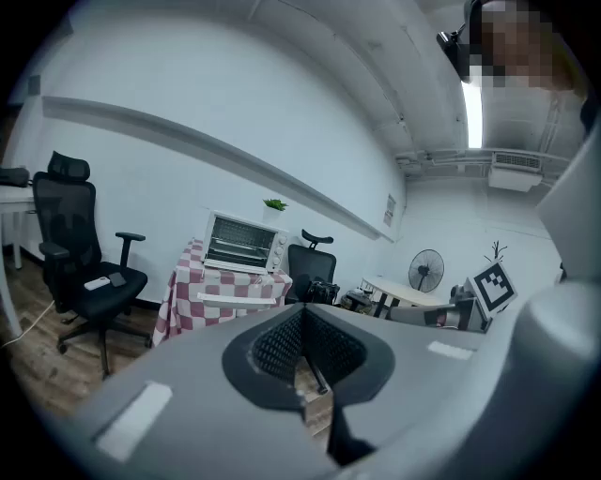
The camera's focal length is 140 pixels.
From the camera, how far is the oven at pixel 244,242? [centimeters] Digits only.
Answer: 92.0
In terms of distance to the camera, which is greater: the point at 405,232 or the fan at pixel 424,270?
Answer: point at 405,232
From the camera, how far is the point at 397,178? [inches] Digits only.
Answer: 96.6
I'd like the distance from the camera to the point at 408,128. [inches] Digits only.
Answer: 60.0
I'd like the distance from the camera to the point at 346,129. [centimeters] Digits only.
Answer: 147.9
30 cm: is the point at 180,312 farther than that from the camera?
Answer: yes
